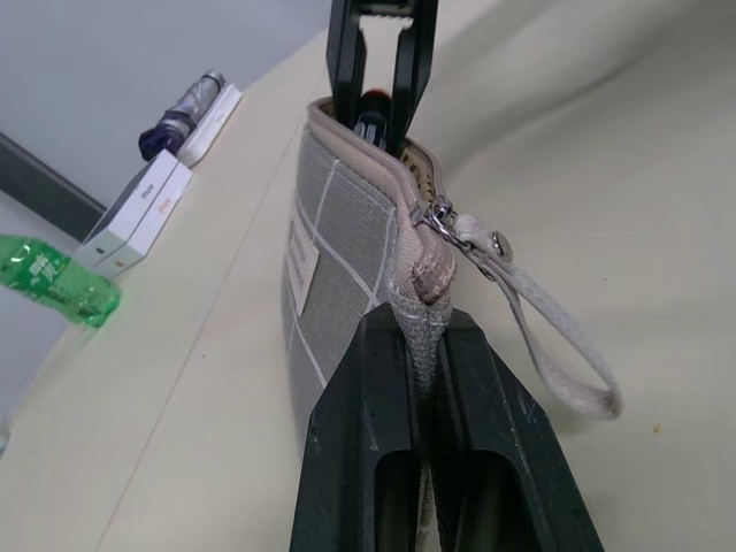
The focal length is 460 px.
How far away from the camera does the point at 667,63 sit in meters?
0.198

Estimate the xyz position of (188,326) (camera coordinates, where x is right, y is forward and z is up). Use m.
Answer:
(-0.142, 0.359, -0.038)

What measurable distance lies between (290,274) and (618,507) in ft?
0.419

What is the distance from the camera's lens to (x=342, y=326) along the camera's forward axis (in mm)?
133

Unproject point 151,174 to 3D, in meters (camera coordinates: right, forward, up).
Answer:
(-0.286, 0.600, 0.138)

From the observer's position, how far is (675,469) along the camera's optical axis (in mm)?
111

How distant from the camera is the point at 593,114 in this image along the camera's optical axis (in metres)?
0.210

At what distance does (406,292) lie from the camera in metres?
0.078

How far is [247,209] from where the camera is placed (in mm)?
432

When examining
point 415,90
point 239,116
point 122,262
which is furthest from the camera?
point 239,116

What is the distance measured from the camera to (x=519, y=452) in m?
0.060

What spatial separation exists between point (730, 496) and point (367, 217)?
10.6cm

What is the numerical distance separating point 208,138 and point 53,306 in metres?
0.340

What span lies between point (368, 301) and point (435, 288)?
4.2cm

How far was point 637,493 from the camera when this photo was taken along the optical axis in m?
0.113

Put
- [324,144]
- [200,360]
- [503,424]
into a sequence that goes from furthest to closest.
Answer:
1. [200,360]
2. [324,144]
3. [503,424]

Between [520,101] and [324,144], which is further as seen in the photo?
[520,101]

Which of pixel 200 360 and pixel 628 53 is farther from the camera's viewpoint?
pixel 200 360

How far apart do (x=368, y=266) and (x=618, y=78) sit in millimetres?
180

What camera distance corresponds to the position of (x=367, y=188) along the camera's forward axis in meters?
0.117

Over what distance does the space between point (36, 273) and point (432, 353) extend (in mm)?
514

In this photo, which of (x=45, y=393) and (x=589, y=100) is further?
(x=45, y=393)

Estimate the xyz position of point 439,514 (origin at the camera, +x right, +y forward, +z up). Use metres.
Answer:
(0.011, 0.070, -0.037)
